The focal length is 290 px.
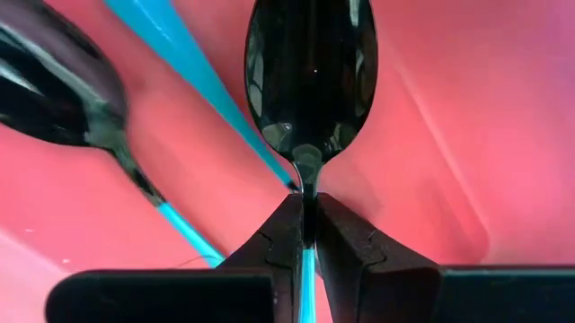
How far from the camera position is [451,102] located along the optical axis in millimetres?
132

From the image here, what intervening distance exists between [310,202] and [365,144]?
0.046 m

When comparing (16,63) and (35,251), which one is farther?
(35,251)

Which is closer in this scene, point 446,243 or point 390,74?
point 390,74

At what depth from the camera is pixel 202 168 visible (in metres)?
0.125

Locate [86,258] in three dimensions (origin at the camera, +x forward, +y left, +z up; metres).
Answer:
(0.131, 0.090, -0.045)

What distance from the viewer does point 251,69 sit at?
0.292ft

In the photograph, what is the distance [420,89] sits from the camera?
5.02 inches

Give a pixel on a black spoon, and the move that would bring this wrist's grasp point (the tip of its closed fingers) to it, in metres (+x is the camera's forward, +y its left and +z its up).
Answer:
(309,81), offset (-0.021, 0.004, 0.042)

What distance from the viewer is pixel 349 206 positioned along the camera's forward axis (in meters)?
0.141

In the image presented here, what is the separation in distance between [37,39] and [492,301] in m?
0.125

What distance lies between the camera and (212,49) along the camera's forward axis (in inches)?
4.34

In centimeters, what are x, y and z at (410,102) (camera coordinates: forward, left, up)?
(12.9, -5.5, 2.5)

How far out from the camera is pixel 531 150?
14.7cm

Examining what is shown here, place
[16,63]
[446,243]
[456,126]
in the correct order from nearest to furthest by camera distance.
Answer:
1. [16,63]
2. [456,126]
3. [446,243]

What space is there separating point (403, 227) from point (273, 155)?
78mm

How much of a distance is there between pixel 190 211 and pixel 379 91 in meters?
0.098

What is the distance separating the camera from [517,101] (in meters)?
0.137
